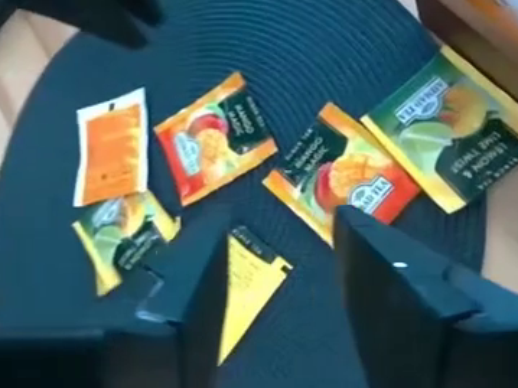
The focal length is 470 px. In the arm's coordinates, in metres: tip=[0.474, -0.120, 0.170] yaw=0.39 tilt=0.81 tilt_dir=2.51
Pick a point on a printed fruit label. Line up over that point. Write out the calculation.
Printed fruit label: at (452, 126)
Spot straight below the gripper: (415, 269)
Error right in the image ≈ 0.027 m
Error up in the image ≈ 0.076 m
Image right, in the arm's axes = (cos(yaw), sin(yaw)) = (cos(0.39), sin(0.39)) = (0.925, 0.380)
Image up, in the arm's axes = (-sin(yaw), cos(yaw)) = (-0.380, 0.925)
Move = error right × image right + error up × image up = 0.027 × (0.925, 0.380) + 0.076 × (-0.380, 0.925) = (-0.004, 0.081) m
New position = tip + move = (0.474, -0.120) + (-0.004, 0.081) = (0.470, -0.039) m
Length of the move = √((-0.004)² + 0.081²) = 0.081 m
Lined up before the move (within 0.02 m)? 0.081 ≥ 0.02, so no
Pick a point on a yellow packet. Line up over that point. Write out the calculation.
Yellow packet: at (124, 227)
Spot straight below the gripper: (415, 269)
Error right in the image ≈ -0.191 m
Error up in the image ≈ 0.032 m
Image right, in the arm's axes = (cos(yaw), sin(yaw)) = (cos(0.39), sin(0.39)) = (0.925, 0.380)
Image up, in the arm's axes = (-sin(yaw), cos(yaw)) = (-0.380, 0.925)
Move = error right × image right + error up × image up = -0.191 × (0.925, 0.380) + 0.032 × (-0.380, 0.925) = (-0.189, -0.043) m
New position = tip + move = (0.474, -0.120) + (-0.189, -0.043) = (0.285, -0.163) m
Length of the move = √((-0.189)² + (-0.043)²) = 0.194 m
Lined up before the move (within 0.02 m)? 0.194 ≥ 0.02, so no
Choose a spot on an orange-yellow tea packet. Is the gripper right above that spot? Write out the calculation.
Orange-yellow tea packet: at (111, 176)
Spot straight below the gripper: (415, 269)
Error right in the image ≈ -0.206 m
Error up in the image ≈ 0.070 m
Image right, in the arm's axes = (cos(yaw), sin(yaw)) = (cos(0.39), sin(0.39)) = (0.925, 0.380)
Image up, in the arm's axes = (-sin(yaw), cos(yaw)) = (-0.380, 0.925)
Move = error right × image right + error up × image up = -0.206 × (0.925, 0.380) + 0.070 × (-0.380, 0.925) = (-0.217, -0.014) m
New position = tip + move = (0.474, -0.120) + (-0.217, -0.014) = (0.257, -0.134) m
Length of the move = √((-0.217)² + (-0.014)²) = 0.217 m
Lined up (within 0.02 m)? 0.217 ≥ 0.02, so no
